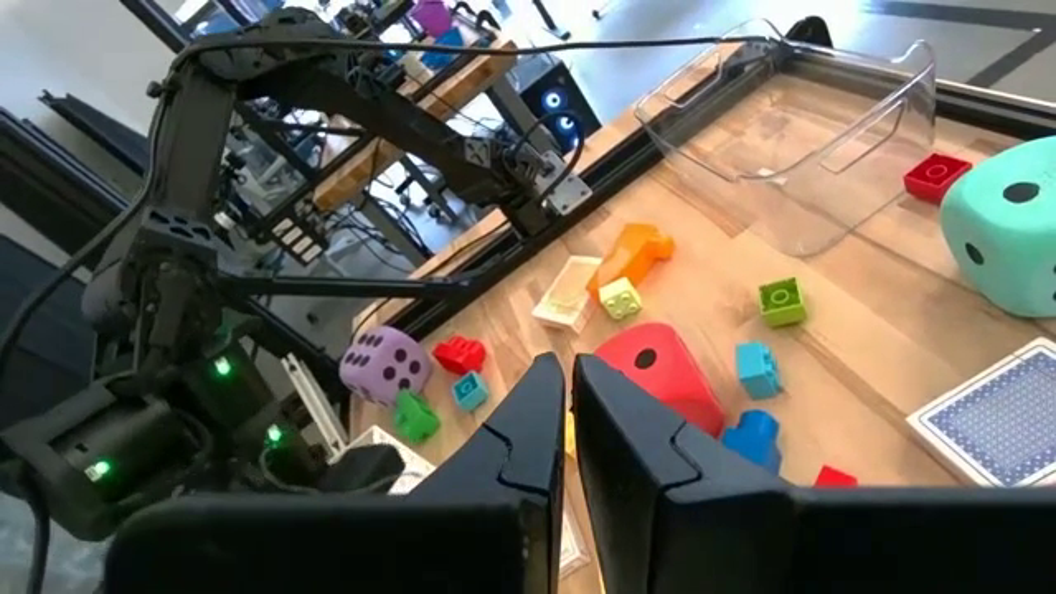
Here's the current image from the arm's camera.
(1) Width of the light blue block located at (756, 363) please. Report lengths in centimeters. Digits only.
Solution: 2.8
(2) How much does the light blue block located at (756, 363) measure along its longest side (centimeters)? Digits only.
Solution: 4.4
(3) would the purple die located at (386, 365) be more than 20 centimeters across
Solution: Nope
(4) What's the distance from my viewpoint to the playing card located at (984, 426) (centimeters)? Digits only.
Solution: 30.4
